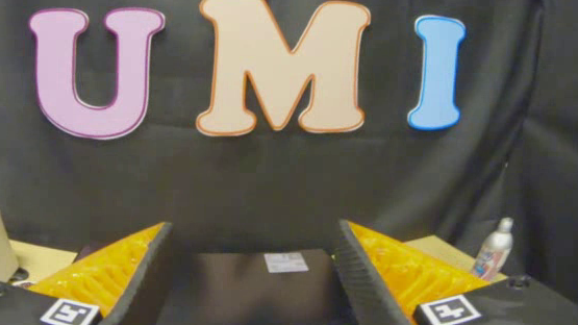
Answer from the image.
### Checking: how far is the spot at pixel (499, 86) from the spot at pixel (523, 186)?
A) 39.8 centimeters B) 9.0 centimeters C) 18.9 centimeters
A)

### Please estimate how far the spot at pixel (248, 106) lies from the spot at pixel (444, 8).
A) 112.9 centimeters B) 55.6 centimeters
B)

### Estimate the depth separation of the spot at pixel (523, 186) relative to the spot at pixel (444, 8).
A) 41.4 centimeters B) 149.5 centimeters C) 78.7 centimeters D) 21.8 centimeters
D)

### Which is closest to the camera between the spot at pixel (112, 110) and the spot at pixel (499, 86)?
A) the spot at pixel (112, 110) B) the spot at pixel (499, 86)
A)

### Please tell me the depth of the spot at pixel (248, 106) as seen from the camera.
A) 24.6 centimeters B) 39.9 centimeters C) 64.8 centimeters
C)

### please estimate depth for the spot at pixel (53, 286)
A) 2.2 centimeters B) 4.3 centimeters C) 17.0 centimeters D) 8.6 centimeters
D)

